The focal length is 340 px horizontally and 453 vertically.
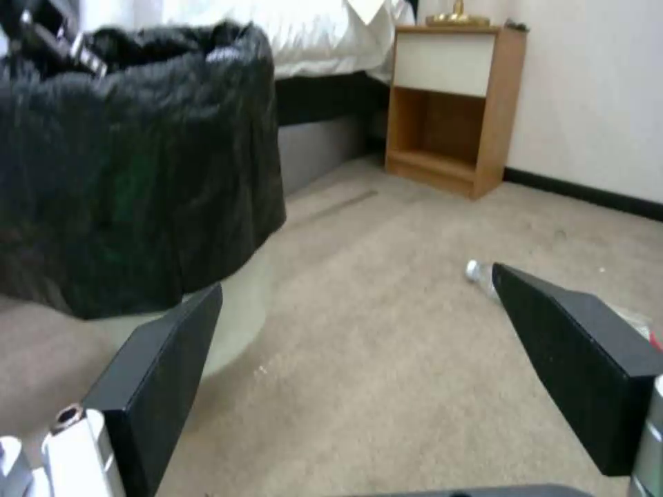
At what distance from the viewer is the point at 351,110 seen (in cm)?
138.0

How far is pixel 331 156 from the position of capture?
141.0cm

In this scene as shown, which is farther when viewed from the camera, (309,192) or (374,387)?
(309,192)

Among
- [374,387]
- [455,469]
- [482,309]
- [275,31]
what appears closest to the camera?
[455,469]

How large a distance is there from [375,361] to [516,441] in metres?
0.223

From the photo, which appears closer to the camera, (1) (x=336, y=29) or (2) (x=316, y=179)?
(1) (x=336, y=29)

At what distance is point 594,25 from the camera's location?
3.809 feet

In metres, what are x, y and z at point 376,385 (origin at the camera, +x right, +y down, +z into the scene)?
(0.072, 0.169, 0.543)

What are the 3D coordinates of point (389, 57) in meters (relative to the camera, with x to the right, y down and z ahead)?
(0.233, -0.554, 1.338)

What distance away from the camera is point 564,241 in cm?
99.2

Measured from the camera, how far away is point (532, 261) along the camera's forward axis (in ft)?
2.932

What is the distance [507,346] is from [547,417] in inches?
5.28

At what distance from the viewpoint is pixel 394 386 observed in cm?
54.1

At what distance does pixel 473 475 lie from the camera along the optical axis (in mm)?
429

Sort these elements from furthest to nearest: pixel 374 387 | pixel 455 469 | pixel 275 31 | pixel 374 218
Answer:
pixel 374 218 > pixel 275 31 > pixel 374 387 > pixel 455 469

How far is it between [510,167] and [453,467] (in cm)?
125.5

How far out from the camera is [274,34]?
92.2 centimetres

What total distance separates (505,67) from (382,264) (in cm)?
76.1

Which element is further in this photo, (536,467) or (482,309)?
(482,309)

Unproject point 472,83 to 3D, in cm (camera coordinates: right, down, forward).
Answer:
(48.4, -41.3, 115.2)

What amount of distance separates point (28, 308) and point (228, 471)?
0.549 meters

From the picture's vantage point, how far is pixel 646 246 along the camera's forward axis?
0.985 metres

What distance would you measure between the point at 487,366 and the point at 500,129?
36.67 inches
